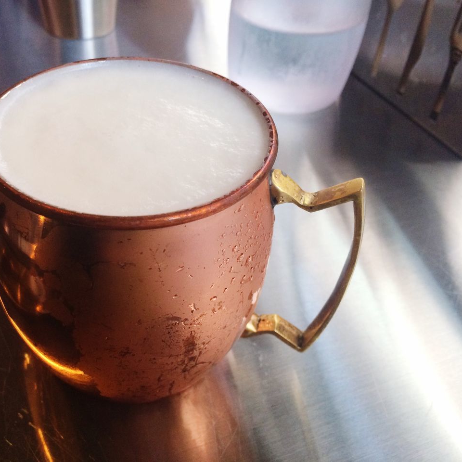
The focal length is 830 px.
For the brass mug handle, is its width over 20 millimeters?

Yes

closer to camera: the mug rim at (129, 219) or the brass mug handle?

The mug rim

